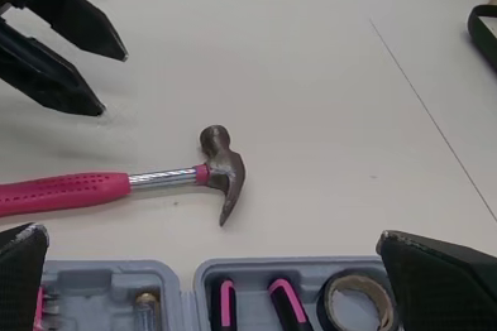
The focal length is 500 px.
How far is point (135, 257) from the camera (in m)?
0.28
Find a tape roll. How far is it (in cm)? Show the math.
Location: (362, 281)
Edge pixels: (325, 285), (396, 329)
Apparent span = √((396 − 325)² + (329 − 285)²) = 84 px
Physical span ≈ 4.2 cm
Depth = focal length × physical span / apparent span = 500 × 4.2 / 84 = 25.0 cm
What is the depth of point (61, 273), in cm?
25.0
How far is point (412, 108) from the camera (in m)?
0.40
